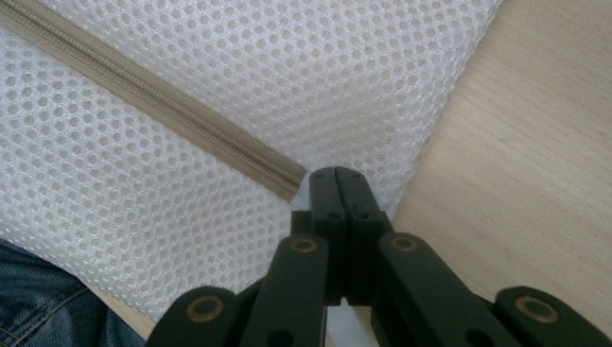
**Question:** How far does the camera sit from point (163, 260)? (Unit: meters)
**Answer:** 0.102 meters

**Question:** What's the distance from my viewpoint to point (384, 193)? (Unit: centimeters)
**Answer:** 9.4 centimeters

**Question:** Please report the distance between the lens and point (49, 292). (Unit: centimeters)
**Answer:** 21.4 centimeters

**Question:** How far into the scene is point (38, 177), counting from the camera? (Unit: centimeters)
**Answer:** 10.1 centimeters

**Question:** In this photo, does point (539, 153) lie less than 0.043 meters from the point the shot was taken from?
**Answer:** no

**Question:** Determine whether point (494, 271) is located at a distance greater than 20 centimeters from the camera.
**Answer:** no

